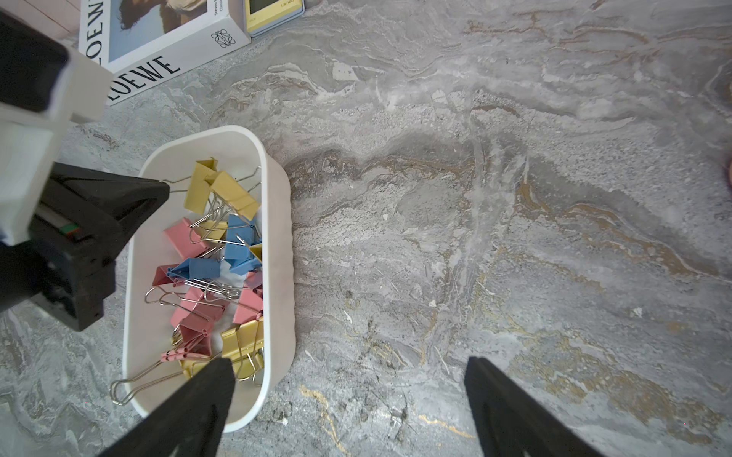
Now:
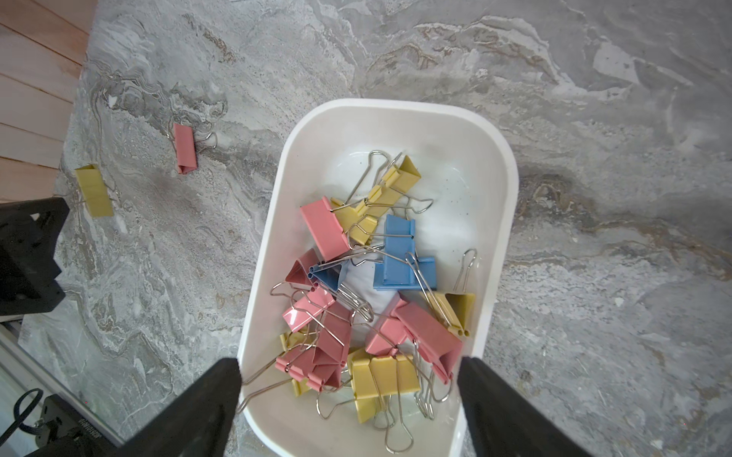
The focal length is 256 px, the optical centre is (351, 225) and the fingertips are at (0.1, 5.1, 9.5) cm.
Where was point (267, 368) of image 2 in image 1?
[157, 366]
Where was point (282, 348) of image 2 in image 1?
[174, 349]
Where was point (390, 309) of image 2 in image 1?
[244, 282]
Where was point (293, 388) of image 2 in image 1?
[186, 377]
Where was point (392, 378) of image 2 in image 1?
[253, 334]
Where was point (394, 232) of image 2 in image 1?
[233, 225]
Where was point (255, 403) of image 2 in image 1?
[143, 394]
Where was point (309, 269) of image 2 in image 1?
[167, 270]
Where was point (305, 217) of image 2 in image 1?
[169, 236]
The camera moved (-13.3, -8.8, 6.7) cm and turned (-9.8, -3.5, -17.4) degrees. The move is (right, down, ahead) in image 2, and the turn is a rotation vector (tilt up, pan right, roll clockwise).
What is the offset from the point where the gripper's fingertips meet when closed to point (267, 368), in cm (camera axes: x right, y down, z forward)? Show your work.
In image 1: (157, 366)
Lens distortion: small
With the camera's turn undone = (157, 366) rotated by (9.8, 3.5, 17.4) degrees = (167, 255)
Parallax in y = 255 − 368 = -113 px
Pixels from centre = 255 − 225 = 30 px
Depth = (focal length × move down − pixels from centre × move ahead) / parallax = (256 × (-8.8) − 30 × 6.7) / (-113) = (-2252.8 − 201) / (-113) = -2453.8 / (-113) = 21.7 cm
Right of the camera ≈ -7.1 cm
Down from the camera ≈ 11.4 cm
From the fingertips = (right, down, depth) − fingertips = (-7.1, 11.4, 21.7) − (0.1, 5.1, 9.5) = (-7.2, 6.3, 12.2) cm
Between the fingers? no
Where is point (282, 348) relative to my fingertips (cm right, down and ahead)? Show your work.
In image 1: (174, 349)
Lens distortion: small
With the camera's turn undone = (174, 349) rotated by (9.8, 3.5, 17.4) degrees = (184, 246)
Parallax in y = 246 − 348 = -102 px
Pixels from centre = 246 − 225 = 21 px
Depth = (focal length × move down − pixels from centre × move ahead) / parallax = (256 × (-8.8) − 21 × 6.7) / (-102) = (-2252.8 − 140.7) / (-102) = -2393.5 / (-102) = 23.5 cm
Right of the camera ≈ -6.3 cm
Down from the camera ≈ 10.5 cm
From the fingertips = (right, down, depth) − fingertips = (-6.3, 10.5, 23.5) − (0.1, 5.1, 9.5) = (-6.4, 5.4, 14.0) cm
Between the fingers? no
